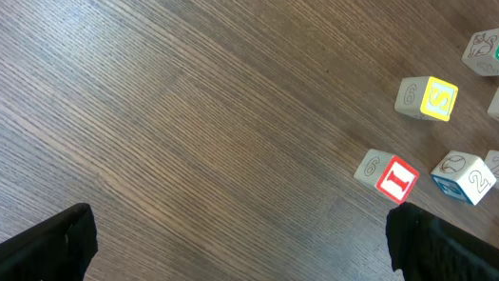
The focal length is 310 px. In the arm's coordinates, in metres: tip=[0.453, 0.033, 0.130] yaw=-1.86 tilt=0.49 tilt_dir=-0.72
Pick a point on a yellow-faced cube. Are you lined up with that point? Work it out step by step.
Yellow-faced cube: at (427, 96)
Going straight down, the gripper lands at: (204, 151)
Error right in the image ~ 0.170 m
Error up in the image ~ 0.043 m
Image right, in the arm's axes = (cos(yaw), sin(yaw)) = (cos(-1.86), sin(-1.86)) = (-0.285, -0.958)
Image up, in the arm's axes = (-sin(yaw), cos(yaw)) = (0.958, -0.285)
Move = error right * image right + error up * image up = 0.170 * (-0.285, -0.958) + 0.043 * (0.958, -0.285) = (-0.007, -0.175) m
Goal = tip + move = (0.453, 0.033) + (-0.007, -0.175) = (0.446, -0.142) m
Distance to move = sqrt((-0.007)**2 + (-0.175)**2) = 0.175 m
Lined up (within 0.02 m)? 0.175 >= 0.02, so no
